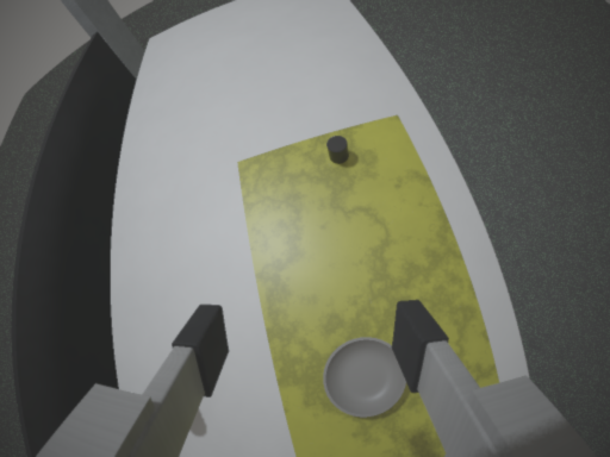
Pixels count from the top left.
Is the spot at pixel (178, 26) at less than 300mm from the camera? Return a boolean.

false

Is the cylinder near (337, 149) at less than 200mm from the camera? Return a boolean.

false

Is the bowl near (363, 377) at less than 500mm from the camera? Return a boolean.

true

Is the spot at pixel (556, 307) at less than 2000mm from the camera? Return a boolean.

true

